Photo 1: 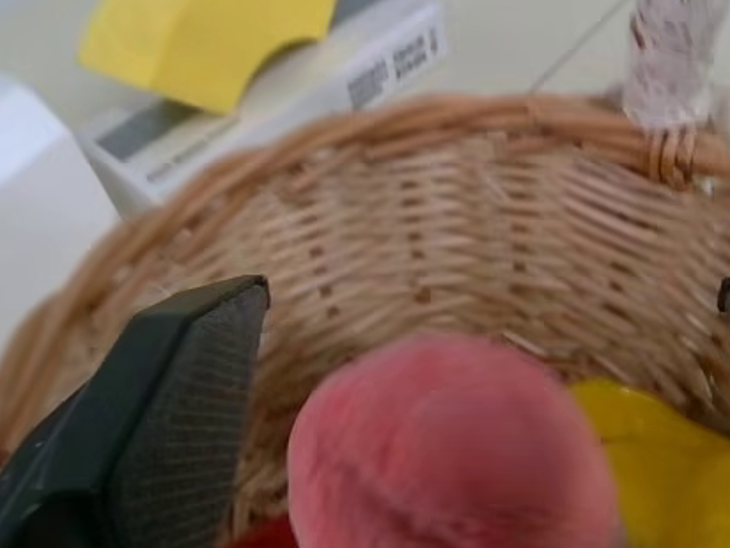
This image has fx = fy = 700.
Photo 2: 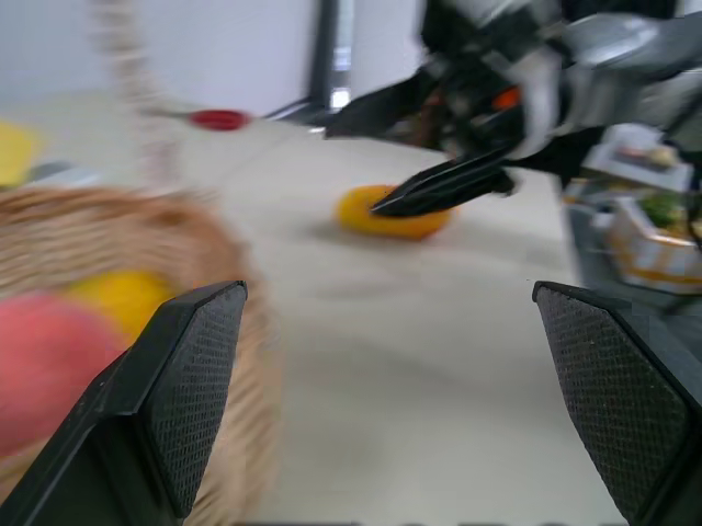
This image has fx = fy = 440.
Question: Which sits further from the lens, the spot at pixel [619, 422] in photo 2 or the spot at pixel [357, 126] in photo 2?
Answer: spot at pixel [357, 126] in photo 2

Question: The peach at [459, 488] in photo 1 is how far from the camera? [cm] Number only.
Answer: 12.7

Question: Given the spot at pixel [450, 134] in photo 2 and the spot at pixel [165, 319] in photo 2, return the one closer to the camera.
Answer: spot at pixel [165, 319] in photo 2

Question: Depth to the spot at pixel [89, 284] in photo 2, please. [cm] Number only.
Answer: 24.4

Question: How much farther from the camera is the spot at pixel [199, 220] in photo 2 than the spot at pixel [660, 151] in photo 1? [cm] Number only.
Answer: 5.0

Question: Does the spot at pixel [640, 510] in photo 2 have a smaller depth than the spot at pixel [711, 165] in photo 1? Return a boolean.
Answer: True

